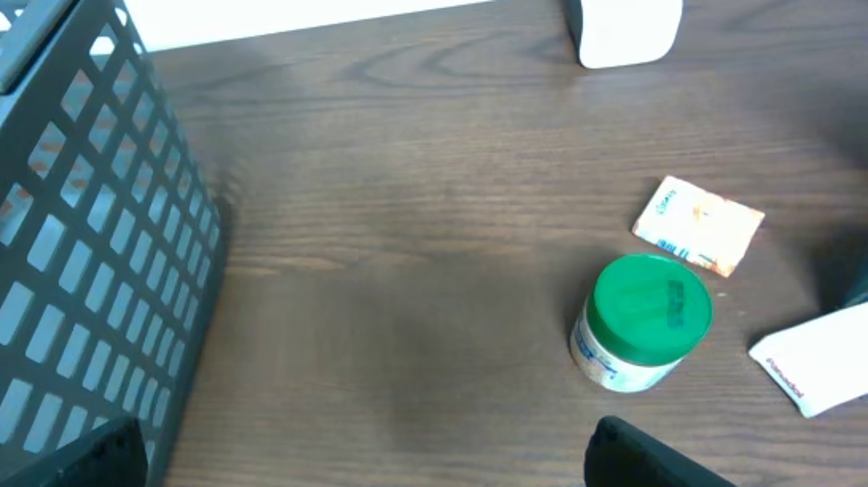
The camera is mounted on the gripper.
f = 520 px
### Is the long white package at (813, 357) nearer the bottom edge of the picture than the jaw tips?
No.

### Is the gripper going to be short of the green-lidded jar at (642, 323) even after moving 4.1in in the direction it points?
yes

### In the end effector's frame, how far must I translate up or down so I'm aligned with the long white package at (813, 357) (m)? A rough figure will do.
You'd move 0.13m down.

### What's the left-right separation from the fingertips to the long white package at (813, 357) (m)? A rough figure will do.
Probably 0.30m right.

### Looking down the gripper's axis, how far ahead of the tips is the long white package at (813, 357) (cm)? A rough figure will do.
About 20cm, forward only.

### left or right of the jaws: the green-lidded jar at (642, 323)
Right, I think.

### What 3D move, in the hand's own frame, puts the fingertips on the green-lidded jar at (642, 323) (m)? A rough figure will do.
You'd move 0.17m right, 0.09m down and 0.19m forward.

